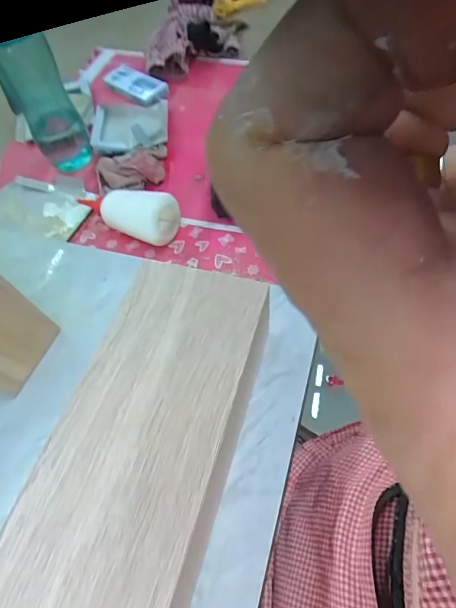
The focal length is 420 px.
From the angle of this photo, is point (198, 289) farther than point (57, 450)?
Yes

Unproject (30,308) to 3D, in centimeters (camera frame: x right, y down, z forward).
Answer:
(-20.3, 0.5, 42.8)

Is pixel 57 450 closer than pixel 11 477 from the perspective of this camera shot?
Yes

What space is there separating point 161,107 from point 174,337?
50.0 cm

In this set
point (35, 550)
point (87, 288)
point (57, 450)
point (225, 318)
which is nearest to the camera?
point (35, 550)

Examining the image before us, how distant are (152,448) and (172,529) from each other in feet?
0.18

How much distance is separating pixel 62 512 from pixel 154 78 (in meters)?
0.70

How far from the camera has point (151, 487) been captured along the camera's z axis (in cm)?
28.8

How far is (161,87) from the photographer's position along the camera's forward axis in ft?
2.30

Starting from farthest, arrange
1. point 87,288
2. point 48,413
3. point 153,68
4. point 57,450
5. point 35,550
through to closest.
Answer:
point 153,68, point 87,288, point 48,413, point 57,450, point 35,550

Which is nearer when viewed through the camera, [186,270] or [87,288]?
[186,270]

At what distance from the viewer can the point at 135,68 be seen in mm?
767

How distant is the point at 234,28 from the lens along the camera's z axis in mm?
788

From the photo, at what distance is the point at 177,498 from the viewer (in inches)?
11.27

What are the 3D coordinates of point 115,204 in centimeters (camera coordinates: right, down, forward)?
(-14.0, -12.4, 52.0)

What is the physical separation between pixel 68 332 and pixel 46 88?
0.36 metres

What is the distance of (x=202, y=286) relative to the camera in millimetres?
371

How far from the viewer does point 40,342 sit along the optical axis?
44.4 centimetres

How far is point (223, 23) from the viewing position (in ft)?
2.50

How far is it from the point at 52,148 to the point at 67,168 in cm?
3.7

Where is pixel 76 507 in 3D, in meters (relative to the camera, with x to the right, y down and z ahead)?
(-0.102, 0.137, 0.281)

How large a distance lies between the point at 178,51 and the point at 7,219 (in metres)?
0.41

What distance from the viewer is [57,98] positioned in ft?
1.94
